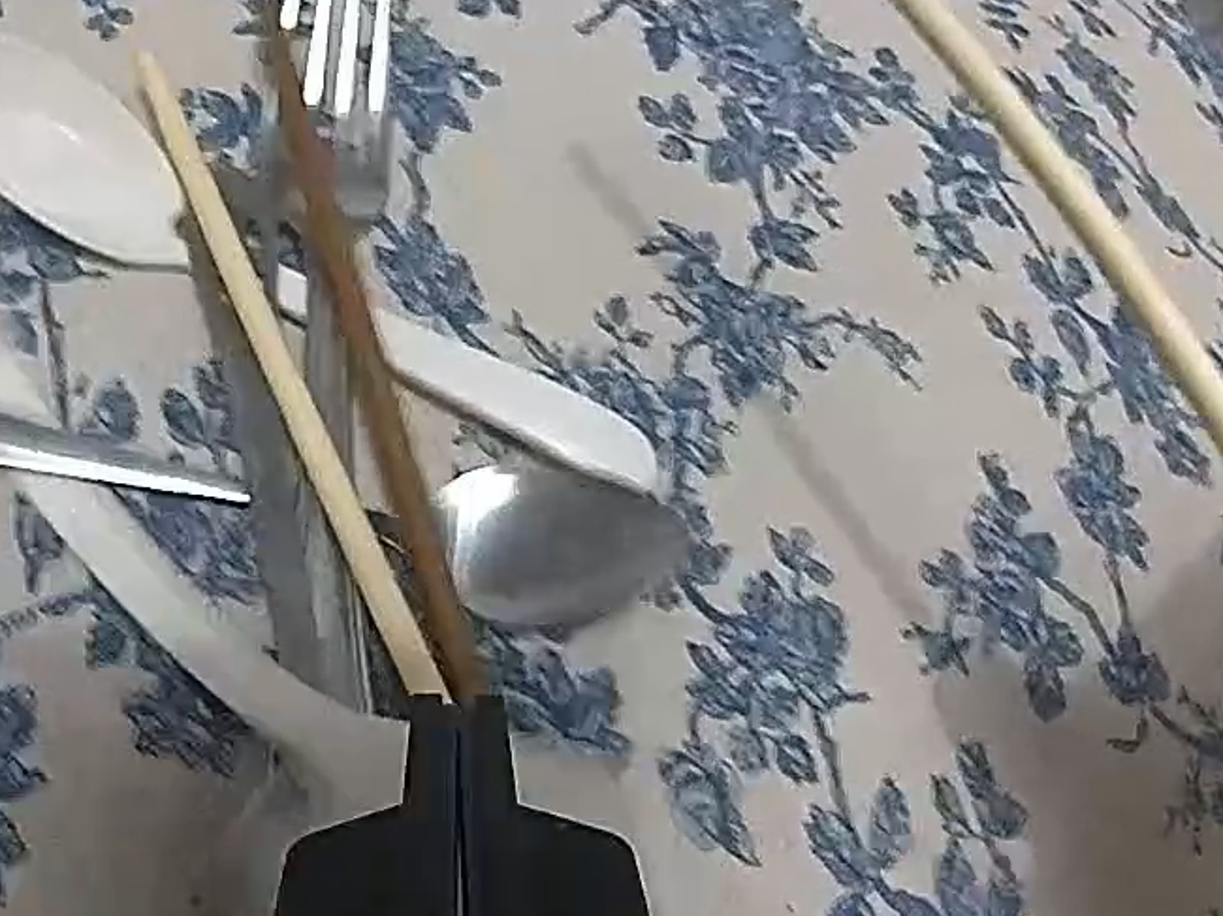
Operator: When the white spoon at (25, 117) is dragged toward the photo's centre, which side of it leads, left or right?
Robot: right
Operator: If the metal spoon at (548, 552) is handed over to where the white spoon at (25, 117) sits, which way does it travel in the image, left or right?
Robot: left
